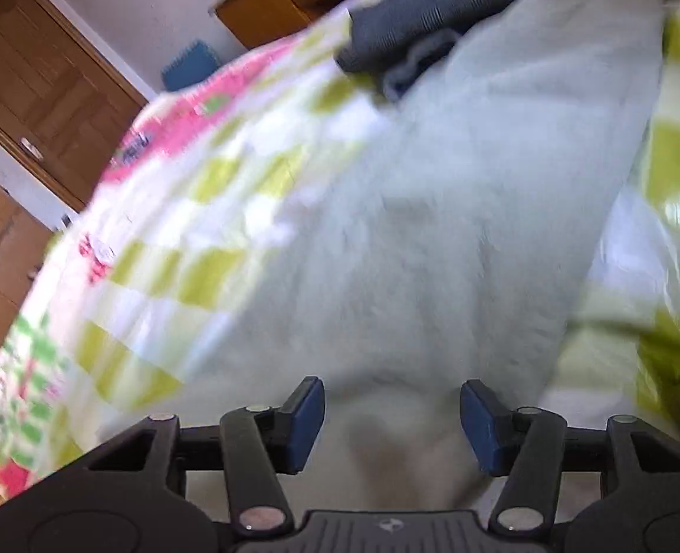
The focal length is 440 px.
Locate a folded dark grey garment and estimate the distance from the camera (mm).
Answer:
[439, 9], 309 mm

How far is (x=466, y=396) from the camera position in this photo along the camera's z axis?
5.11 inches

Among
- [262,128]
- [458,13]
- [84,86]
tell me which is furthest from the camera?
[84,86]

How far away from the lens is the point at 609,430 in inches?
3.21

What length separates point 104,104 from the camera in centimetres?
246.3

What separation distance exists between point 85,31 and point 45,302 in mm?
2503

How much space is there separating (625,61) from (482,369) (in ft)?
0.624

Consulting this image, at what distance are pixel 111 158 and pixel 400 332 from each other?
114.66 inches

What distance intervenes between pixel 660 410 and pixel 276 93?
0.530 metres

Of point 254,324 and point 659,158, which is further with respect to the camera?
point 254,324

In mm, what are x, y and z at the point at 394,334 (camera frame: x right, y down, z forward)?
(23, 25, 189)

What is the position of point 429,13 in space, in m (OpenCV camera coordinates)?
(0.068, -0.220, 0.315)

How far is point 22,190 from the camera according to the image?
83.08 inches

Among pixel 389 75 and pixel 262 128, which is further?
pixel 262 128

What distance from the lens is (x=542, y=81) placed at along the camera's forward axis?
0.698 feet

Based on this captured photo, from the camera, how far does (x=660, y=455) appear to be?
0.065 m

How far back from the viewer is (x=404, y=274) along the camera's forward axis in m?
0.201

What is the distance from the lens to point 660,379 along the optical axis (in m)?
0.123
